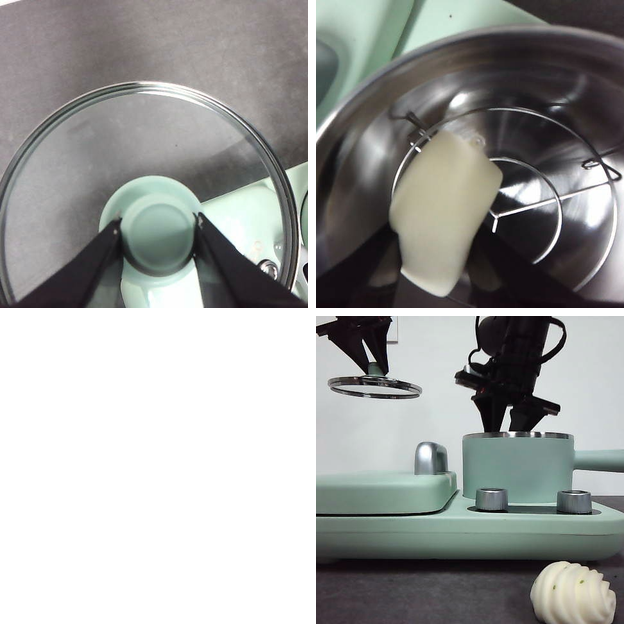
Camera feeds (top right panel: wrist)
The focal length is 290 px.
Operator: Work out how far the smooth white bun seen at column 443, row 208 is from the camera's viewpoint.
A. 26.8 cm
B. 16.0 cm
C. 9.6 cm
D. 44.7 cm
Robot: C. 9.6 cm
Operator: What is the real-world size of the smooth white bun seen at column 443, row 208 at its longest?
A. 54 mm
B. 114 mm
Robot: A. 54 mm
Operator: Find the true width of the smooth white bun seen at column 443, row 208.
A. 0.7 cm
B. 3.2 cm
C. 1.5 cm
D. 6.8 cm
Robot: B. 3.2 cm
